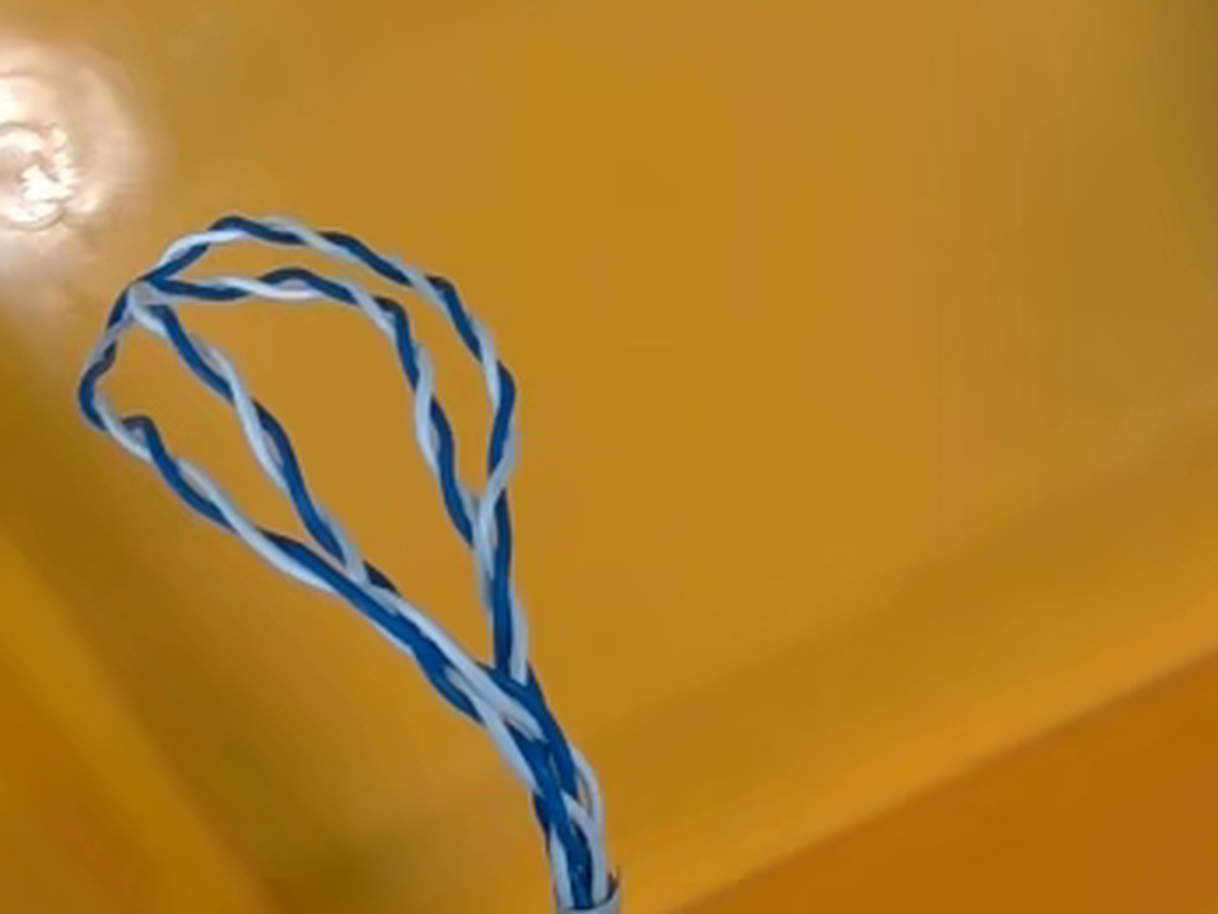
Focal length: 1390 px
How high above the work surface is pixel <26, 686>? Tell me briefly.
It's 2.0 cm up.

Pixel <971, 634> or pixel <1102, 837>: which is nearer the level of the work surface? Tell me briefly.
Pixel <971, 634> is lower.

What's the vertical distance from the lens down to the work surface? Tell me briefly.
It's 27.2 cm up.

